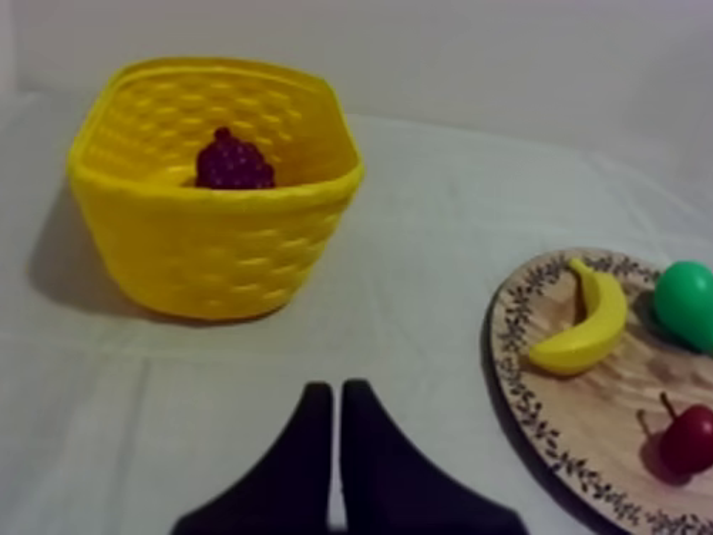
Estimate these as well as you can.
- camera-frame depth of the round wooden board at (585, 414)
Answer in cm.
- About 36.7 centimeters
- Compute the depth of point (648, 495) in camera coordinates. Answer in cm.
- About 31.3 centimeters
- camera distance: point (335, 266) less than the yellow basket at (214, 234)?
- Nope
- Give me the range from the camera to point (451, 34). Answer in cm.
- About 64.4 centimeters
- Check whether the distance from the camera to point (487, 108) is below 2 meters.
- Yep
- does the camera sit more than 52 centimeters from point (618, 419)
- Nope
